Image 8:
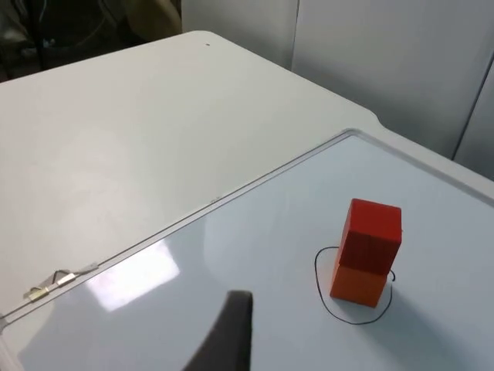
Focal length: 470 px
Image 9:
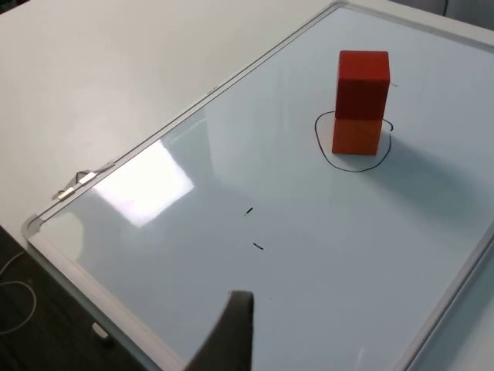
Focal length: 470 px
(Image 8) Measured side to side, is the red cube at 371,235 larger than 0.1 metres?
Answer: no
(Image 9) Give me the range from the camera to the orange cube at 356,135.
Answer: approximately 0.508 metres
